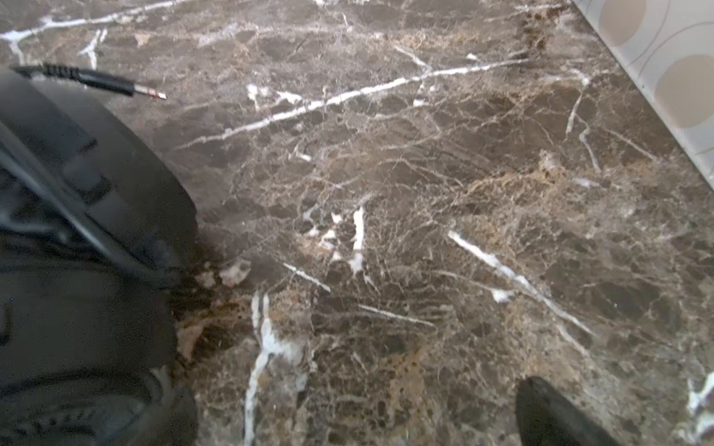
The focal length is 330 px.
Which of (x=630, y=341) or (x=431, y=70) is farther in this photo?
(x=431, y=70)

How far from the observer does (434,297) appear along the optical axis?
17.7 centimetres

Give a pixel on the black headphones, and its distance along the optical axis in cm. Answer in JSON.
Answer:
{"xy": [15, 222], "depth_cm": 9.6}

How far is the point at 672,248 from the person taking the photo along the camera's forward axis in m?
0.191

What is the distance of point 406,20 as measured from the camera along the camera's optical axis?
0.944 feet

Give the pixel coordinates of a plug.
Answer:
[127, 87]

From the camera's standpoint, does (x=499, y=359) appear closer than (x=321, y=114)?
Yes

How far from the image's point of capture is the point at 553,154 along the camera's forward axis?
0.221 m

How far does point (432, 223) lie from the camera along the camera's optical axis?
0.197 metres

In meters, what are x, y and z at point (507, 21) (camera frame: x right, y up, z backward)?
(0.136, 0.170, -0.289)

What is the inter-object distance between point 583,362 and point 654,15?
1.078 feet

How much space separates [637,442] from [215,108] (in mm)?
294

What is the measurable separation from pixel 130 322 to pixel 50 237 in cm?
3.3

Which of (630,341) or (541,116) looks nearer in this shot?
(630,341)

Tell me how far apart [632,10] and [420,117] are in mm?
278

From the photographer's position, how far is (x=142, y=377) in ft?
0.365

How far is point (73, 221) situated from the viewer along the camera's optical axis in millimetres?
102

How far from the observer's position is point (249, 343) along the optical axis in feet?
0.544

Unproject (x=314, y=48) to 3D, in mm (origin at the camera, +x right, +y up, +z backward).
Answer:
(-35, 136, -268)
